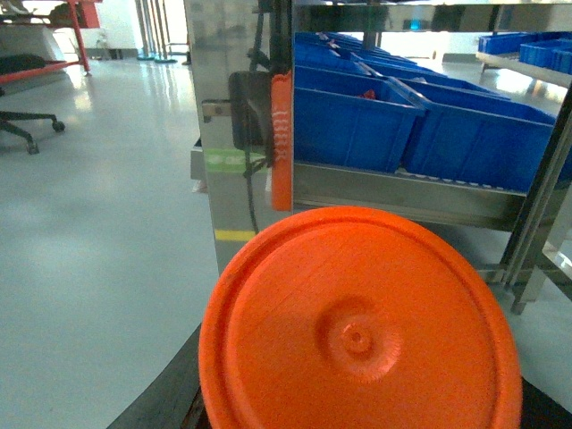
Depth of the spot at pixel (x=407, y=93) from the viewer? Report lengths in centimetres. 89.2 centimetres
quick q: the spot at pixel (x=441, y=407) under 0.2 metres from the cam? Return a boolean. True
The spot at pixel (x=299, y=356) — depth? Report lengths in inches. 2.5 inches
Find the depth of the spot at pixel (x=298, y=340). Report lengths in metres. 0.063 metres
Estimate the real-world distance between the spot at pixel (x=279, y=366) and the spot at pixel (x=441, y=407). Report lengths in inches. 1.1 inches
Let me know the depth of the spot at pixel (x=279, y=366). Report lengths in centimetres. 6.2 centimetres
